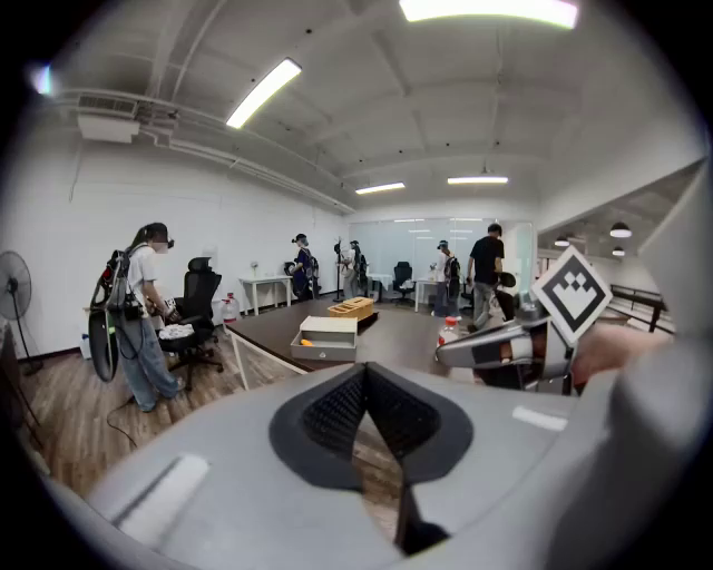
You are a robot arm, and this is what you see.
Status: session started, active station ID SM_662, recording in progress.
Calculate the distance from the box near (328, 337) to point (280, 264). Roughly 10.7 ft
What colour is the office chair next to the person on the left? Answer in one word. Black
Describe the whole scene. This is a wide-angle view of a large indoor room with pale walls, a wood-look floor and long ceiling lights. Several people are standing around the room, some wearing headsets and backpack-style gear. A dark-topped table with containers on it stands in front of the camera, with more tables and chairs further back.
The box near (328, 337) — depth? Roughly 2.3 ft
is the camera less than 4 ft away from point (227, 219)
Answer yes or no. No
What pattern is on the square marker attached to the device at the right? It has a black diamond with a blocky white shape inside it, surrounded by a white border.
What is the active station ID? The active station ID is SM_662.
